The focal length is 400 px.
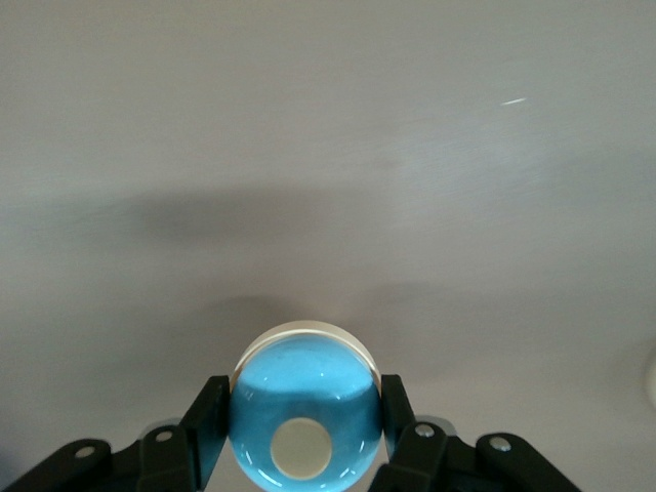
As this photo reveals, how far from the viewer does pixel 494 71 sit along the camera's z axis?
0.225m

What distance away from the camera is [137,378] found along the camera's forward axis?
0.811ft

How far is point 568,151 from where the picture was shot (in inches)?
9.11

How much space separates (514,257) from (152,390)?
0.784ft

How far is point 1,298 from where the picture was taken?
0.239 meters

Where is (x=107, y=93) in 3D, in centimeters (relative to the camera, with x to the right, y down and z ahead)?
(-12.7, -8.8, 22.4)

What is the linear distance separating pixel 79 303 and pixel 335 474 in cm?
19.2

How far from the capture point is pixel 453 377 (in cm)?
24.8

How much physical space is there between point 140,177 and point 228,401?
14.7 centimetres

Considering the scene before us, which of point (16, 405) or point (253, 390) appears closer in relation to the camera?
point (253, 390)

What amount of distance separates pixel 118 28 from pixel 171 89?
0.044 m

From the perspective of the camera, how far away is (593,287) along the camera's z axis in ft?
0.794

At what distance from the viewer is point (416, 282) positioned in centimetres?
24.1

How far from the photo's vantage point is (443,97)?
22.6cm

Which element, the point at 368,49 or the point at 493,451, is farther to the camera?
the point at 368,49

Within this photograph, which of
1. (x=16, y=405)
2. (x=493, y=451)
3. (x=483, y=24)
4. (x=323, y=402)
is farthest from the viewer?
(x=16, y=405)

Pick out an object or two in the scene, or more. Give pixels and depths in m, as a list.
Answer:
- round blue bell (304, 410): 0.134 m

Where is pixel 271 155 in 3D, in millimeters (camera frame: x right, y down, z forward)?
(-34, -54, 230)
